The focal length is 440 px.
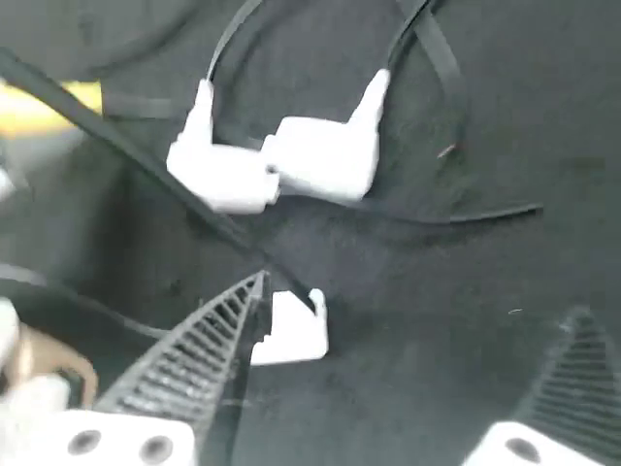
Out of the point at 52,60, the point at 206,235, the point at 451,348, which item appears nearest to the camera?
the point at 451,348

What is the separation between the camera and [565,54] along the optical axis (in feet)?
0.723

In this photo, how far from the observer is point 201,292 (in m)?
0.223

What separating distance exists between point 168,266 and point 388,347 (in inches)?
4.65

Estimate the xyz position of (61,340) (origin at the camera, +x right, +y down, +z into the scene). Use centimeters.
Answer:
(-12.6, 5.9, 22.9)

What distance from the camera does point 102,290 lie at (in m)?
0.233

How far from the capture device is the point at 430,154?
0.220m

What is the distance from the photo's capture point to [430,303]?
20.2 cm

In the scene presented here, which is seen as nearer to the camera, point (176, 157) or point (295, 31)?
point (176, 157)

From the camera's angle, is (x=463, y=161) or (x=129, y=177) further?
(x=129, y=177)

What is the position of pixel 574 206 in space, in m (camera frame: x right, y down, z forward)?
(0.123, -0.009, 0.202)

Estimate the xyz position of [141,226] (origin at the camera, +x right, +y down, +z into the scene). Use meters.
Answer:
(-0.089, 0.000, 0.239)

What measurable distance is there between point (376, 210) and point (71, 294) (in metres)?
0.167

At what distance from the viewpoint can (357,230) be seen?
0.217 meters

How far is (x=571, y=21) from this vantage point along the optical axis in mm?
224

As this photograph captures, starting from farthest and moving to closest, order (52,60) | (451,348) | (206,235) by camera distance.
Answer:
(52,60), (206,235), (451,348)

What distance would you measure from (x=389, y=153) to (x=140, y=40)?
17.0 cm

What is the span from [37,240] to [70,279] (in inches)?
1.31

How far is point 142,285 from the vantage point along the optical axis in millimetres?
230

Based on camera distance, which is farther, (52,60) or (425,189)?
(52,60)

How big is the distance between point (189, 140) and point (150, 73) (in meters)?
0.075

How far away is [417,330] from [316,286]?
0.051 m

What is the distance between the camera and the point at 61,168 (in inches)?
10.19
